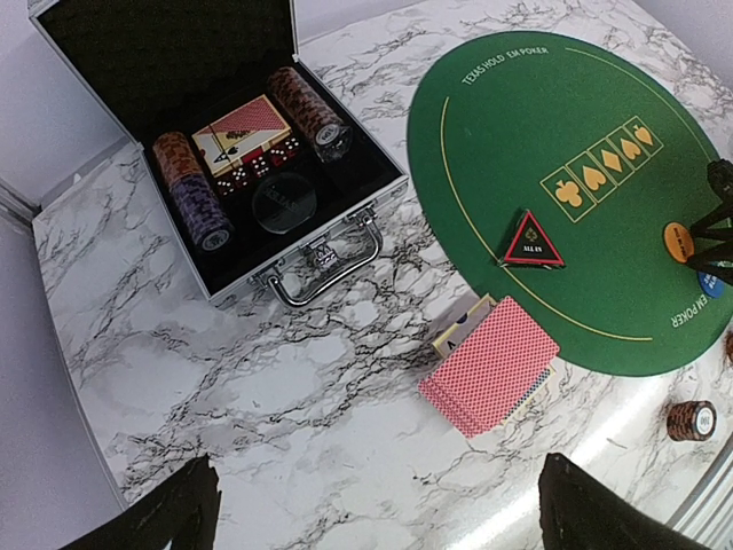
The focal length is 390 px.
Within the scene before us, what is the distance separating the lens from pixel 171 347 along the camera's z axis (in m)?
0.32

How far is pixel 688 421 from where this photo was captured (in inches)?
10.43

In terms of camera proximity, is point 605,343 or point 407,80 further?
point 407,80

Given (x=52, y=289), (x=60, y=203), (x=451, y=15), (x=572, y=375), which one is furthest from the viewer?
(x=451, y=15)

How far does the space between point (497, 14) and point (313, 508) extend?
2.179ft

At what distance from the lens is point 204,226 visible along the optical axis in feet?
1.01

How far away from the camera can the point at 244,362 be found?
1.039 ft

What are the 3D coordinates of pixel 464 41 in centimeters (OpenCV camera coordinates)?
(12.2, -32.3, 44.1)

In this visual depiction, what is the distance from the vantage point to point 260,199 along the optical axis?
0.35m

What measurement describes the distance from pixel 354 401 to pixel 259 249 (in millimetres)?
158

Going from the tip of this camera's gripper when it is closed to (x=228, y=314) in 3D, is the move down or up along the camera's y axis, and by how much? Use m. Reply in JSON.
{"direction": "up", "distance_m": 0.025}

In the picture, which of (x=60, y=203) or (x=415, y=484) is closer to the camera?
(x=415, y=484)

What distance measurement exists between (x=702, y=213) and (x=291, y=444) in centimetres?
54.1

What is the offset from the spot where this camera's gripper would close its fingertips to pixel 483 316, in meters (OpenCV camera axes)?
(0.086, -0.026, 0.202)

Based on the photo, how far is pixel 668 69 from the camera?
1.496 feet

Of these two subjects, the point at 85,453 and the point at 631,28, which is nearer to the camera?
the point at 85,453

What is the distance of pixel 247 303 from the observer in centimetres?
33.2

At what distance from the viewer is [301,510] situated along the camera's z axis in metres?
0.28

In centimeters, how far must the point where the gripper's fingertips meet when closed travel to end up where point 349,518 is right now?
23.4

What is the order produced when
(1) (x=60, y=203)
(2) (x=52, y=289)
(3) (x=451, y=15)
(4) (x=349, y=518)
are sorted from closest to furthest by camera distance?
(4) (x=349, y=518) < (2) (x=52, y=289) < (1) (x=60, y=203) < (3) (x=451, y=15)

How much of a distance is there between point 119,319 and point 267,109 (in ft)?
0.86

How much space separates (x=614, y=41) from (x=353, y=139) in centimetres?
50.3

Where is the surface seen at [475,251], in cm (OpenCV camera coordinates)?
(9.4, -2.9, 34.6)

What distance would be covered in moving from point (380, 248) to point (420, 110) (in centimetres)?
17.7

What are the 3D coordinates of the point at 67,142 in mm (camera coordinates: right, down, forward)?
(-376, -172, 350)

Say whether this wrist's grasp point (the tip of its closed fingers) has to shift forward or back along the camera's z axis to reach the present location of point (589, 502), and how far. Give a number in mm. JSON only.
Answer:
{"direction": "back", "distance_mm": 28}

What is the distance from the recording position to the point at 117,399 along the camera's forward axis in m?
0.30
